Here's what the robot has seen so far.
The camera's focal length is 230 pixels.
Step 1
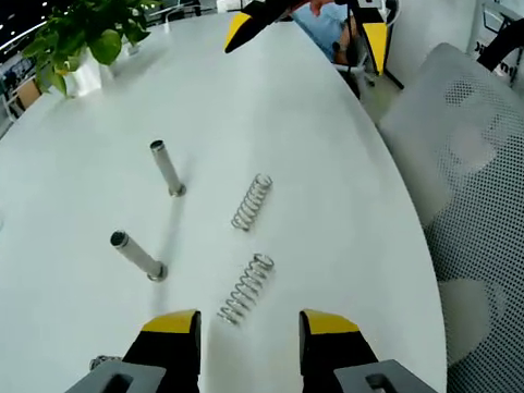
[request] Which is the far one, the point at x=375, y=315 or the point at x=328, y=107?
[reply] point at x=328, y=107
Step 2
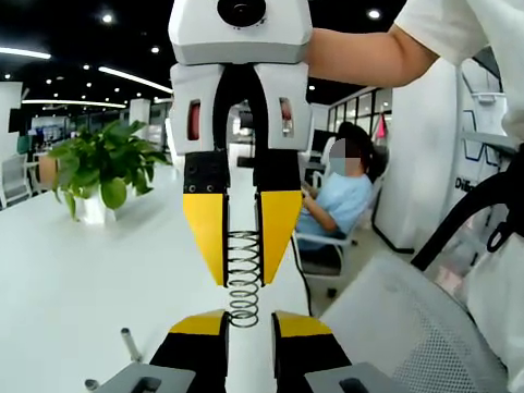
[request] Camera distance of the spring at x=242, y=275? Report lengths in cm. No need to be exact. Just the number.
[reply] 11
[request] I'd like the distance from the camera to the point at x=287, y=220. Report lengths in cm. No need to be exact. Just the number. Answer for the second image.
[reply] 11
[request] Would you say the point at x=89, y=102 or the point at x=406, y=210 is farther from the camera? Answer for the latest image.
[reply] point at x=89, y=102
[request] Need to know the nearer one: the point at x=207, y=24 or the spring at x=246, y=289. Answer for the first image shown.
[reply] spring at x=246, y=289
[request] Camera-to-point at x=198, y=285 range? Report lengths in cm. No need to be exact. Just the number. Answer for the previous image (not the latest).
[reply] 15
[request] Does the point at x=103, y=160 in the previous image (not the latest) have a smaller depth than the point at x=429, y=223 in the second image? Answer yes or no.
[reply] Yes.
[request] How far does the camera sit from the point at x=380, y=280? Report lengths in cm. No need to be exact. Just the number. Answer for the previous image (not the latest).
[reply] 15
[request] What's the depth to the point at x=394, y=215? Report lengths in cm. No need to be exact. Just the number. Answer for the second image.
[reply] 255
